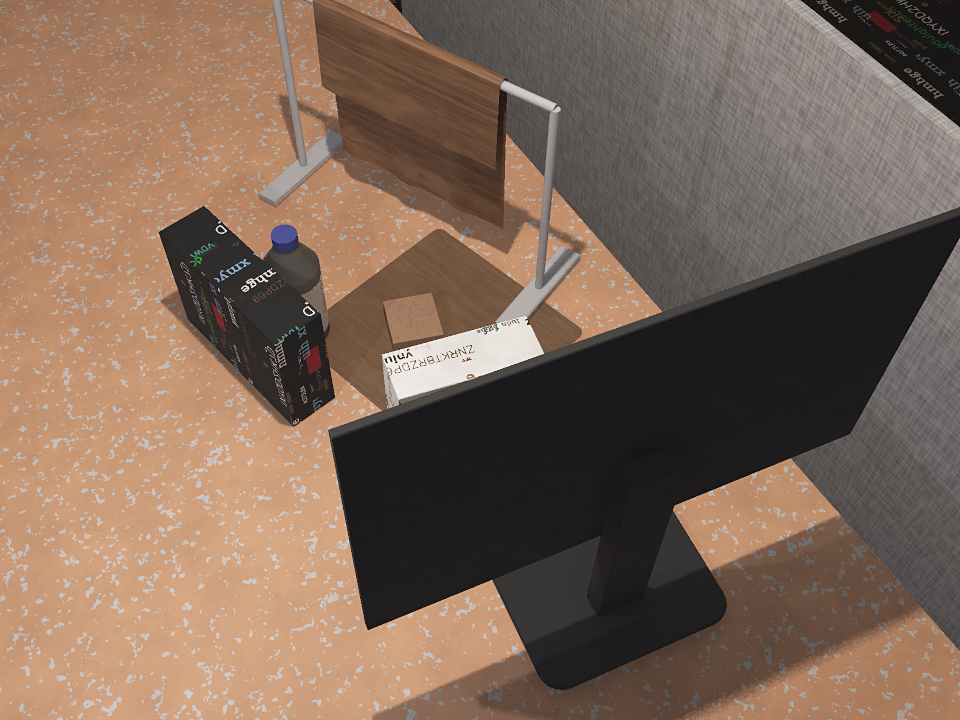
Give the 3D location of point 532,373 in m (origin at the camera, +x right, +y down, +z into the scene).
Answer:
(0.036, 0.009, 0.724)

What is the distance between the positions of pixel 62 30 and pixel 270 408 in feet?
2.758

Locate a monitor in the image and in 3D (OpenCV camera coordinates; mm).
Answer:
[621,453], at (119, 79, 882)

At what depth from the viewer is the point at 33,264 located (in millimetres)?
1391

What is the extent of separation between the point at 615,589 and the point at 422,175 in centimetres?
60.6

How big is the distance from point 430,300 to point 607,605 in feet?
1.489

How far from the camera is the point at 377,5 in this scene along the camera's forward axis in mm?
1738

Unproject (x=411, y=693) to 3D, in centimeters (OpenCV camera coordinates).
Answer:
(-6.9, 33.8, 105.9)

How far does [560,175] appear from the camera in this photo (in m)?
2.029

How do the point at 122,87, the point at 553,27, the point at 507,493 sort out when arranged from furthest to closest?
the point at 553,27, the point at 122,87, the point at 507,493

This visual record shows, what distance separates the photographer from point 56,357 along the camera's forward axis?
1.301 metres

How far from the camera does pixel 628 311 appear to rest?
1.358m

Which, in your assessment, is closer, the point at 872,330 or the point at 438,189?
the point at 872,330

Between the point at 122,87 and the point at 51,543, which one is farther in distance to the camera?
the point at 122,87

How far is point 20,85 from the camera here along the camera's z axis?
5.267 feet

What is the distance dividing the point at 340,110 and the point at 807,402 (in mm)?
730

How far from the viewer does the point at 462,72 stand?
1.160m

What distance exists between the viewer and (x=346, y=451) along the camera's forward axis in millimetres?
700
